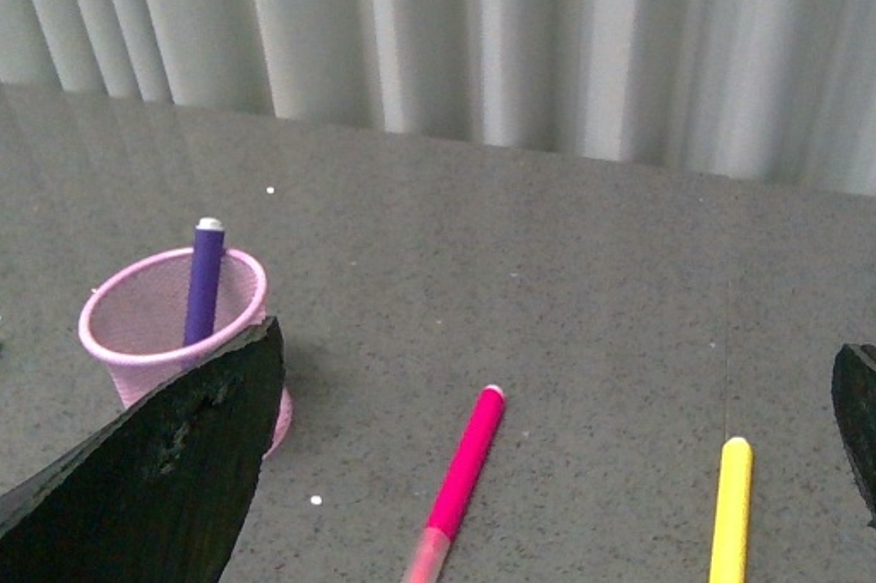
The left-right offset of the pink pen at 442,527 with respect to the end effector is four centimetres to the left.
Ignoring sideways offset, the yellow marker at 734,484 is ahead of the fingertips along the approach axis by fifteen centimetres.
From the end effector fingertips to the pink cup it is thirty-four centimetres.
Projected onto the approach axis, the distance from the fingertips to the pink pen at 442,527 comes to thirteen centimetres.
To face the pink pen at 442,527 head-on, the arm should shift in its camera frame down.
